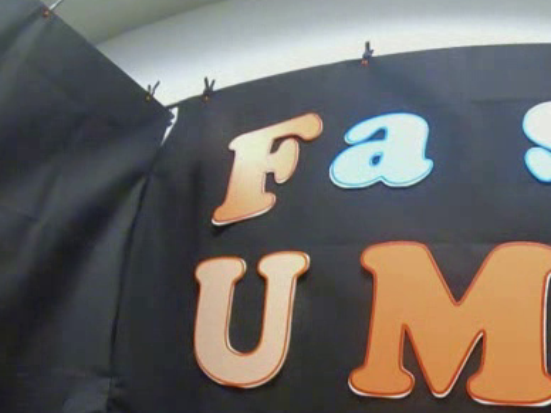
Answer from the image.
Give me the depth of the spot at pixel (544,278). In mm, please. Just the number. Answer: 700
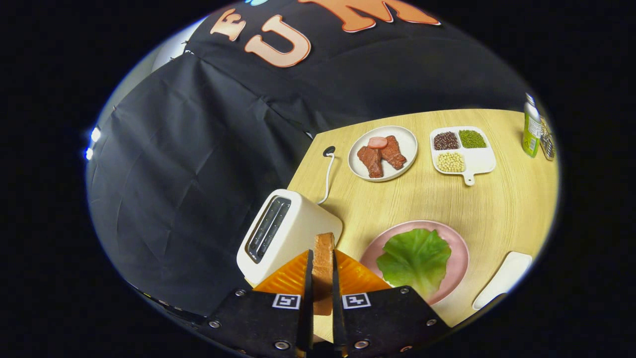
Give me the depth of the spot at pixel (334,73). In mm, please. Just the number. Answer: 530
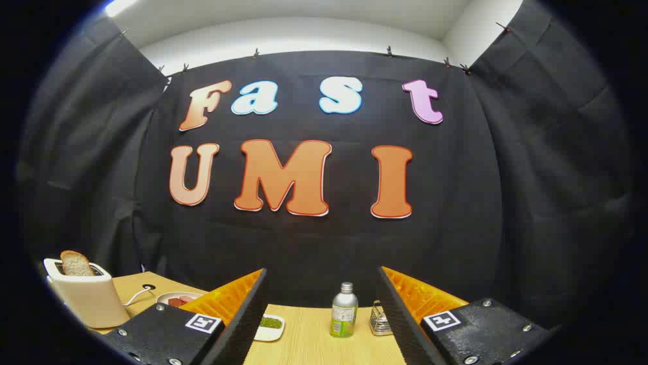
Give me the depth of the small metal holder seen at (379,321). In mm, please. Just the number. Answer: 395
